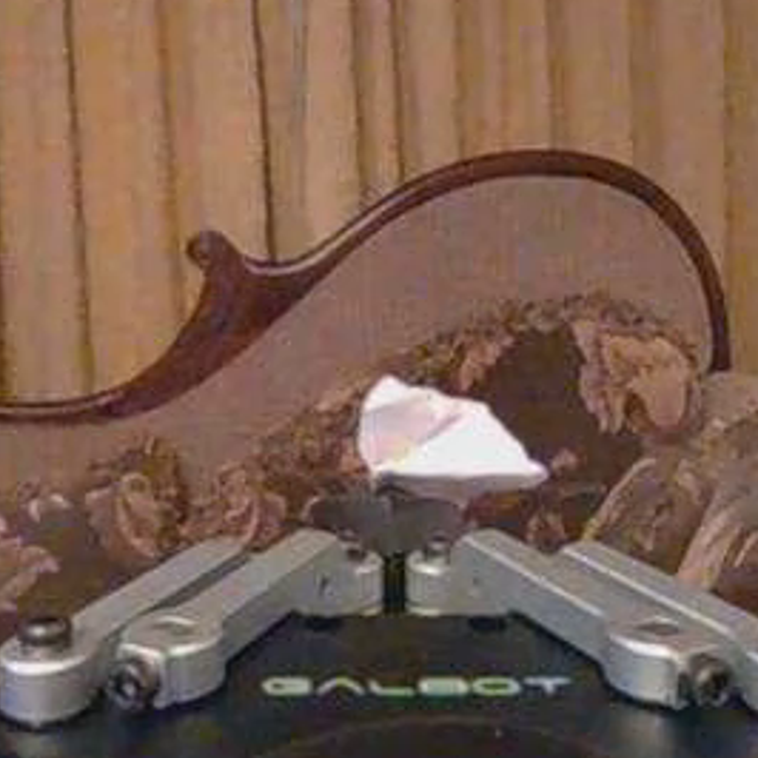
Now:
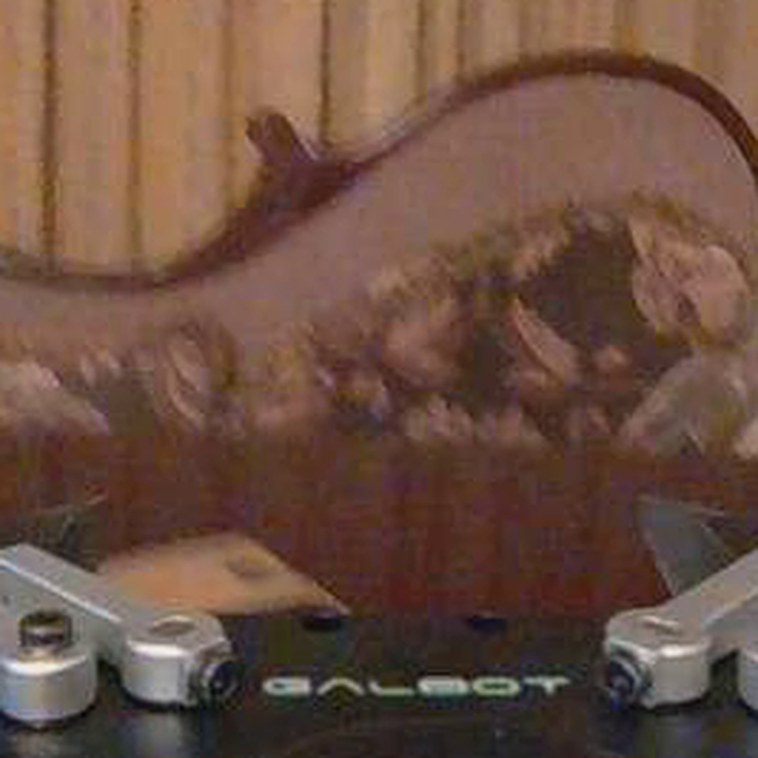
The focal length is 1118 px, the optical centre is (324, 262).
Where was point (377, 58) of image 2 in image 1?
[319, 168]
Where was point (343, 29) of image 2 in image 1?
[283, 142]
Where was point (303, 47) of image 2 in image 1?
[244, 161]
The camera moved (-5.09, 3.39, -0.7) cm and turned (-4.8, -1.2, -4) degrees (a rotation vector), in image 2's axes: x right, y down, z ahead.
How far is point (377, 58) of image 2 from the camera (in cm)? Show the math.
Same point in image 1: (319, 168)
Lens distortion: small
Without the rotation = (319, 168) rotated by (4.8, 1.2, 4) degrees = (352, 74)
Parallax in x = 352 - 377 = -25 px
Pixels from centre = 352 - 324 = 28 px
Depth = (focal length * move right - pixels from centre * move ahead) / parallax = (1118 * (-5.09) - 28 * (-0.7)) / (-25) = (-5690.62 - (-19.6)) / (-25) = -5671.02 / (-25) = 226.8 cm
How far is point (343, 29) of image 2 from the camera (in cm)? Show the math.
Same point in image 1: (283, 142)
Lens distortion: small
Without the rotation = (283, 142) rotated by (4.8, 1.2, 4) degrees = (318, 45)
Parallax in x = 318 - 343 = -25 px
Pixels from centre = 318 - 324 = -6 px
Depth = (focal length * move right - pixels from centre * move ahead) / parallax = (1118 * (-5.09) - (-6) * (-0.7)) / (-25) = (-5690.62 - 4.2) / (-25) = -5694.82 / (-25) = 227.8 cm
